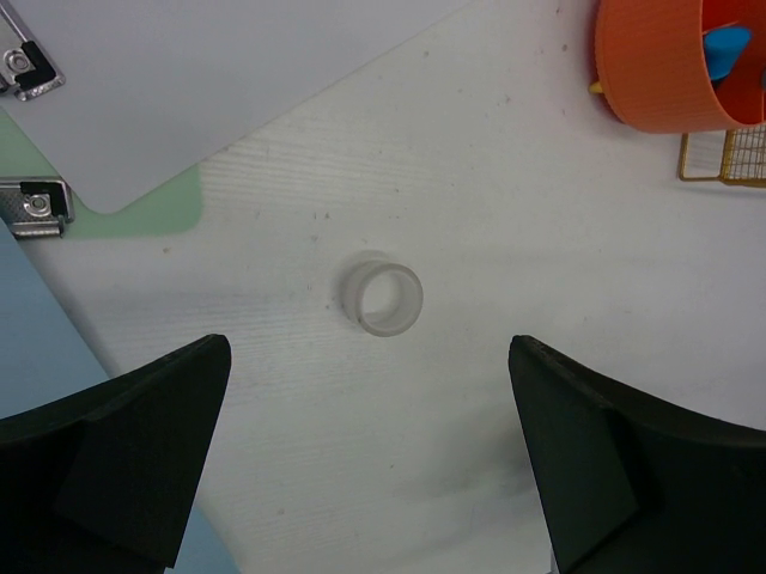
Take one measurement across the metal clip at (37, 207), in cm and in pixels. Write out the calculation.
Actual size ≈ 2.7 cm
Endpoints: (37, 178), (37, 237)
Size in pixels = 237 - 178 = 59 px
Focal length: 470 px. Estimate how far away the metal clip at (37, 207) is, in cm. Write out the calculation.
Depth = focal length × actual size / size in pixels = 470 × 2.7 / 59 = 21.5 cm
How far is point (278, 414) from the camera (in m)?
0.30
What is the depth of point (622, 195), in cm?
42.5
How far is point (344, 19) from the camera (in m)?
0.28
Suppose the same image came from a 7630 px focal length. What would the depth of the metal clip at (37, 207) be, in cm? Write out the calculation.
Depth = focal length × actual size / size in pixels = 7630 × 2.7 / 59 = 349.2 cm
